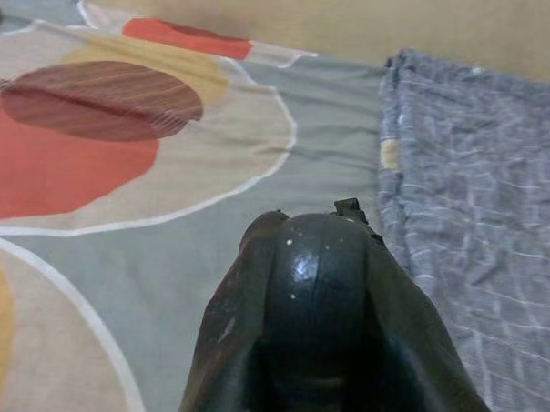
lens-to-spot at pixel (146, 182) distance ... 45.5 cm
closer one (the spot at pixel (351, 165), the spot at pixel (186, 176)) ... The spot at pixel (186, 176)
depth at the spot at pixel (157, 204) ... 43.0 cm
depth of the spot at pixel (479, 72) ... 83.7 cm
deeper of the spot at pixel (267, 190) and the spot at pixel (358, 225) ... The spot at pixel (267, 190)
